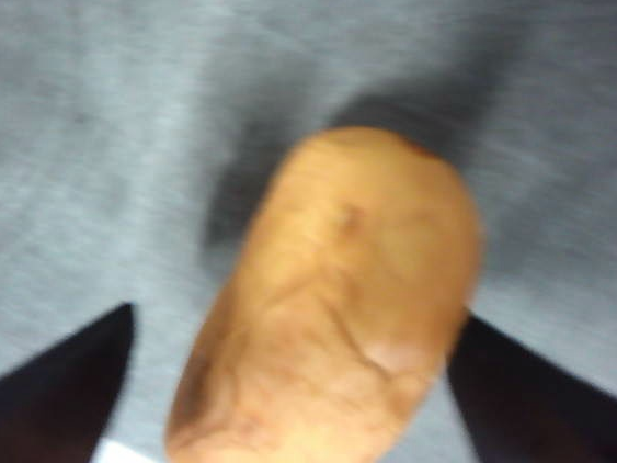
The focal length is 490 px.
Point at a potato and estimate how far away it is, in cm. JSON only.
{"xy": [326, 339], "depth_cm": 9.1}
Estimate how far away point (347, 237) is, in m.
0.091
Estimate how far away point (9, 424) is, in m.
0.074
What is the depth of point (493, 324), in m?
0.136
